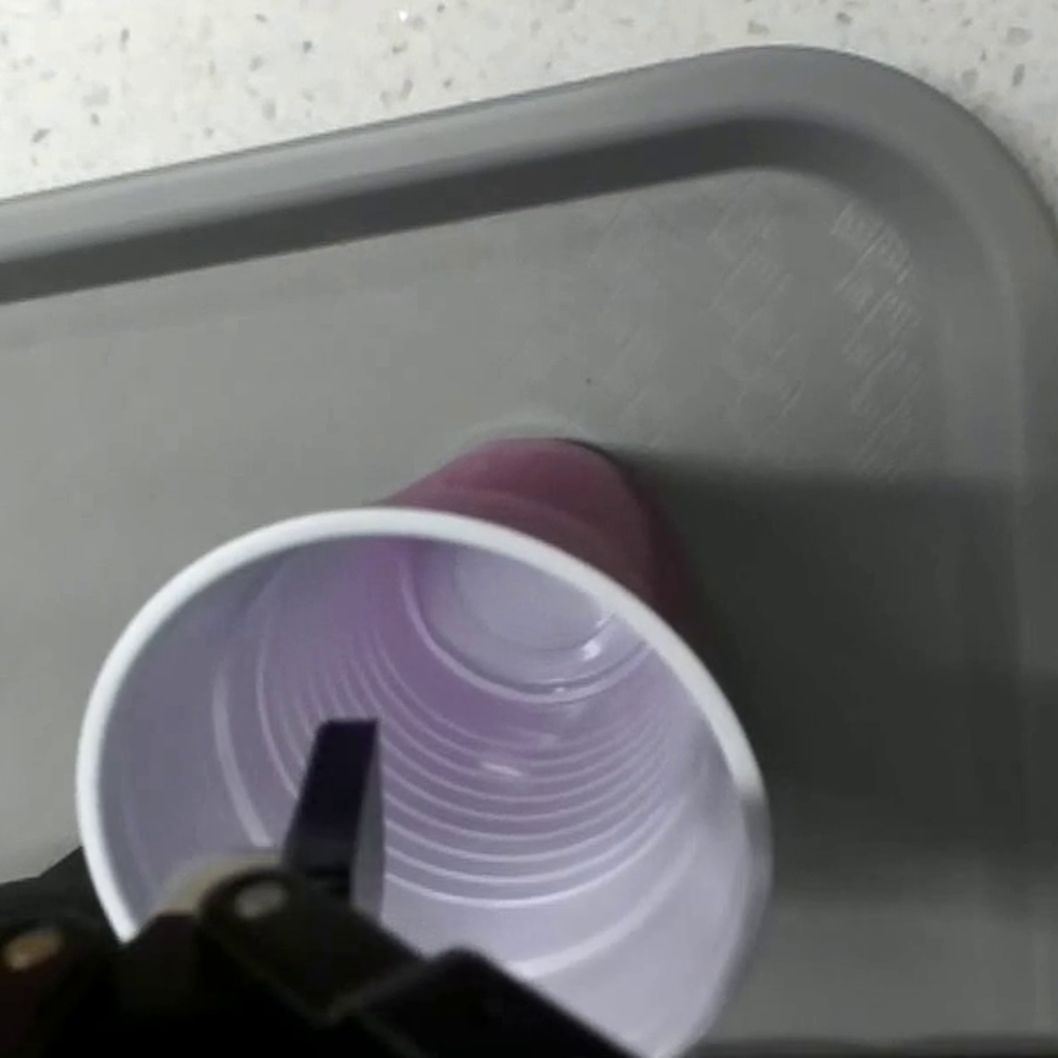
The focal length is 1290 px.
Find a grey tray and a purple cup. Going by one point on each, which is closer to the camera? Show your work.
Grey tray: at (697, 261), depth ≈ 25.0 cm
Purple cup: at (462, 610), depth ≈ 27.9 cm
Depths: 25.0 < 27.9
Closer: grey tray
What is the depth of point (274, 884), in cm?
11.4
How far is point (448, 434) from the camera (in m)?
0.271
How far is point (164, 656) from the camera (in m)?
0.176
